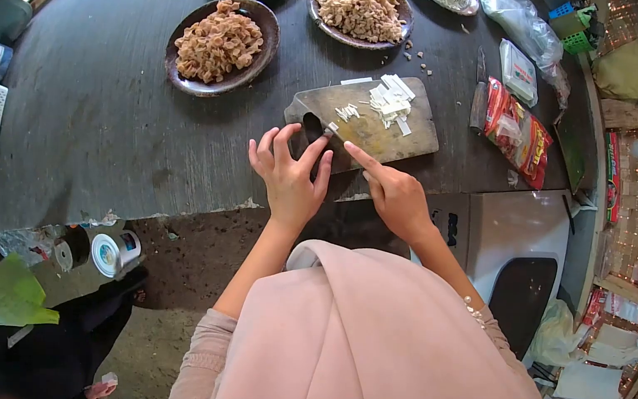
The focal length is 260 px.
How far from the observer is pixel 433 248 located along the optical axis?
1.029ft

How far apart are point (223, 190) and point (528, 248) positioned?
834 mm

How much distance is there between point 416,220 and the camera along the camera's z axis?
323mm

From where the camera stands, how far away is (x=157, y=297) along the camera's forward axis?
1.268m

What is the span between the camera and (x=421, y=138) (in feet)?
1.266

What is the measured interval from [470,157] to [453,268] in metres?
0.228

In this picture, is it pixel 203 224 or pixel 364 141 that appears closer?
pixel 364 141

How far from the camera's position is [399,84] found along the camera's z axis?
1.221ft

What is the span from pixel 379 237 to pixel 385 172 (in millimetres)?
279

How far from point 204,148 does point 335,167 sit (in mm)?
203

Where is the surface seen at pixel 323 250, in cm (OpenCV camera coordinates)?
(0.5, 5.2, 25.7)

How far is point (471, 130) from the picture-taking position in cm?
41.7

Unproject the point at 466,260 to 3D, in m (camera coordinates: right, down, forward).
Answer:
(0.403, 0.161, 0.598)

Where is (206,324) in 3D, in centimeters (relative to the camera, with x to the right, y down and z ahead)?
(-16.2, 17.8, 30.9)

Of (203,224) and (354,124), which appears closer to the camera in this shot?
(354,124)

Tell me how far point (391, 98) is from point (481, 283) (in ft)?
1.709

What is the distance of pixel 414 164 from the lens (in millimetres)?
406

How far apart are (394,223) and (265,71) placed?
0.301m

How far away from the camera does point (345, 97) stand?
0.366 metres

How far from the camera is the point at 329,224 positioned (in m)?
0.639
